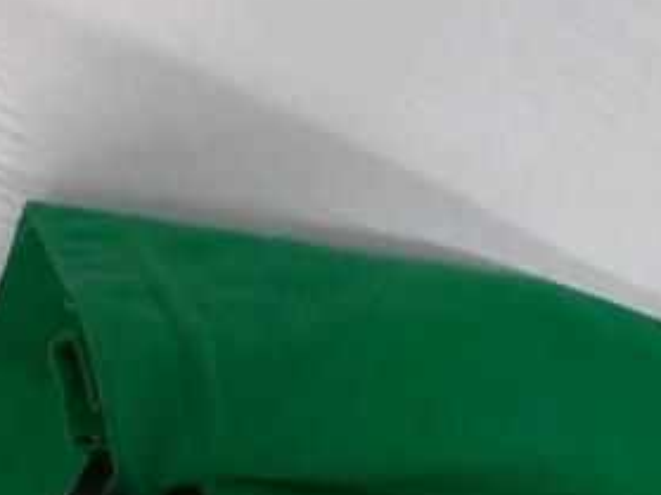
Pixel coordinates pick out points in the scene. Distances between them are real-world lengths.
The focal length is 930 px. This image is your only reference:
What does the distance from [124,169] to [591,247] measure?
0.427 feet

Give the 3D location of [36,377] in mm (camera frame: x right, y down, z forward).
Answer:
(-77, 34, 233)

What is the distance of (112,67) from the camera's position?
23.6 cm

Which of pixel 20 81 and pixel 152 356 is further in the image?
pixel 20 81

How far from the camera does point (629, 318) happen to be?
10.46 inches

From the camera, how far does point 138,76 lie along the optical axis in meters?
0.238

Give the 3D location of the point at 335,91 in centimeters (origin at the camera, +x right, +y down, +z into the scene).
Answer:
(0.0, -4.0, 25.1)

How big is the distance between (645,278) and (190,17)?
0.145 meters

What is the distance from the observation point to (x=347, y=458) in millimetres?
189

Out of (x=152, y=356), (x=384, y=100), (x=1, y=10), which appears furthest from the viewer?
(x=384, y=100)

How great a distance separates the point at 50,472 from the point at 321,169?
10.8cm

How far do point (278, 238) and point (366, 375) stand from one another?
6.7 centimetres

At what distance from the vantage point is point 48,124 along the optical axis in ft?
0.764

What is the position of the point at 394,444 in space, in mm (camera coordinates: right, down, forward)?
(13, 41, 194)

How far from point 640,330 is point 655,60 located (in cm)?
7.3

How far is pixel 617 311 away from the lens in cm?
26.6

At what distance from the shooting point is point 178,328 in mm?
162

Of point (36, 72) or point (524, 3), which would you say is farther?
point (524, 3)

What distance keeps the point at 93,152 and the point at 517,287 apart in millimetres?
113

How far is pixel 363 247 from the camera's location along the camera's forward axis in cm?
25.6

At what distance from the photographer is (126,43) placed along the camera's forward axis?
23.7 centimetres

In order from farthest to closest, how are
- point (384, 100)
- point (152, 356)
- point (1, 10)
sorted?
point (384, 100) → point (1, 10) → point (152, 356)

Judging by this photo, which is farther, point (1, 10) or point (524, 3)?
point (524, 3)
